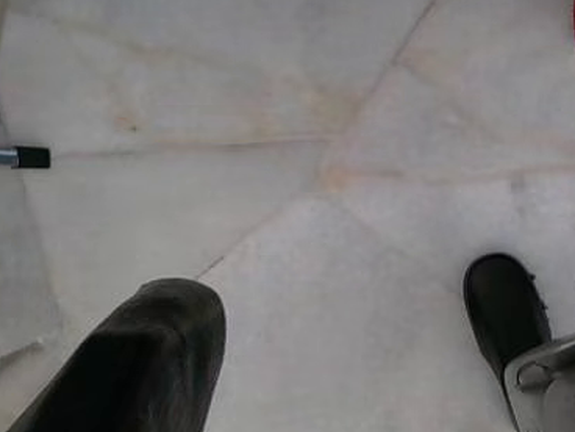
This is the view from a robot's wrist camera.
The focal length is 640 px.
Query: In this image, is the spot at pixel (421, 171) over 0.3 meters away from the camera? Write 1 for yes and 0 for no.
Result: 1
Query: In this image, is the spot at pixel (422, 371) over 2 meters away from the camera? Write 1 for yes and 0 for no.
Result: 0
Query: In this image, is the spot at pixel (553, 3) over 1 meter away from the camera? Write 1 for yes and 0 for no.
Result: 0
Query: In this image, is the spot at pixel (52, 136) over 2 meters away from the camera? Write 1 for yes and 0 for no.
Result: 0
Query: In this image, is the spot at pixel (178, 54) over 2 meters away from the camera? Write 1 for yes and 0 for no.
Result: 0
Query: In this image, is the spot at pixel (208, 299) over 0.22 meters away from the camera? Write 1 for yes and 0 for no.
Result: 0
